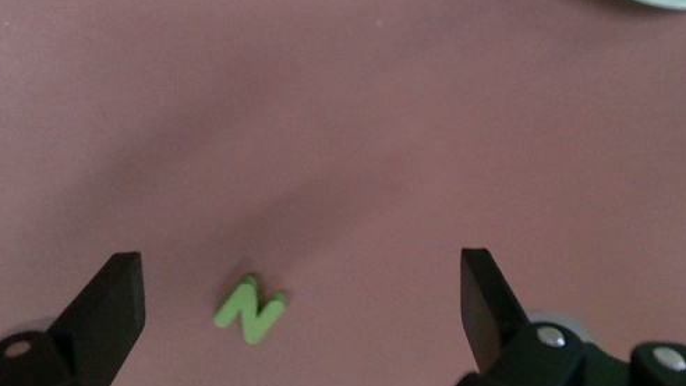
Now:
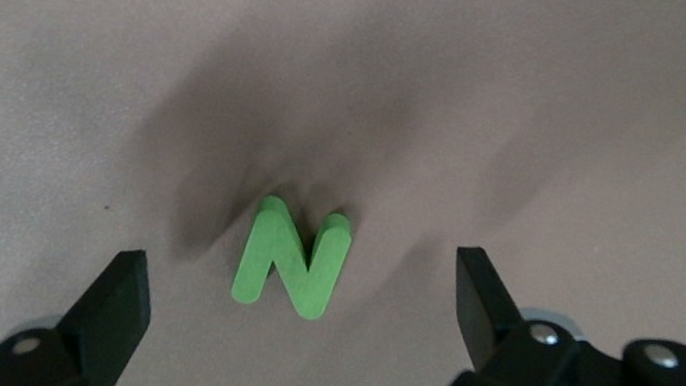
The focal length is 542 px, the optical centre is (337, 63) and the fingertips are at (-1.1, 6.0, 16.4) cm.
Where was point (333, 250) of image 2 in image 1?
[273, 312]
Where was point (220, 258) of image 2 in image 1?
[212, 299]
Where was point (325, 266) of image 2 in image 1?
[266, 319]
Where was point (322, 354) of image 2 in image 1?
[250, 364]
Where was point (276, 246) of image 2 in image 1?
[245, 302]
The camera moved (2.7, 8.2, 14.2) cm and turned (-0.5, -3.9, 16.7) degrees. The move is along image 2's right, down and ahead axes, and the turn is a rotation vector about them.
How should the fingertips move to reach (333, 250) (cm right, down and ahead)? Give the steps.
Match in image 1: (273, 312)
Lens distortion: small
Without the rotation = (273, 312) rotated by (0.5, 3.9, -16.7) degrees = (383, 309)
Shift in y = 309 - 250 = 59 px
Pixels from centre = 309 - 63 = 246 px
Depth = (focal length · move down - pixels from centre · move ahead) / shift = (542 · 8.2 - 246 · 14.2) / 59 = (4444.4 - 3493.2) / 59 = 951.2 / 59 = 16.1 cm
Right of the camera = (x - centre x) · depth / focal length = (333 - 337) · 16.1 / 542 = -0.1 cm
Down from the camera = (y - centre y) · depth / focal length = (250 - 63) · 16.1 / 542 = 5.6 cm
Offset = (right, down, depth) - fingertips = (-0.1, 5.6, 16.1) - (-1.1, 6.0, 16.4) = (1.0, -0.4, -0.3) cm
Is that point where the fingertips would close? yes
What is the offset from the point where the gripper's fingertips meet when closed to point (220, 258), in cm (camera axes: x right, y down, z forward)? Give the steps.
Match in image 1: (212, 299)
Lens distortion: small
Without the rotation = (212, 299) rotated by (0.5, 3.9, -16.7) degrees = (321, 312)
Shift in x = 321 - 220 = 101 px
Pixels from centre = 321 - 337 = -16 px
Depth = (focal length · move right - pixels from centre · move ahead) / shift = (542 · 2.7 - (-16) · 14.2) / 101 = (1463.4 - (-227.2)) / 101 = 1690.6 / 101 = 16.7 cm
Right of the camera = (x - centre x) · depth / focal length = (220 - 337) · 16.7 / 542 = -3.6 cm
Down from the camera = (y - centre y) · depth / focal length = (258 - 63) · 16.7 / 542 = 6.0 cm
Offset = (right, down, depth) - fingertips = (-3.6, 6.0, 16.7) - (-1.1, 6.0, 16.4) = (-2.5, 0.0, 0.3) cm
Is that point where the fingertips would close? maybe
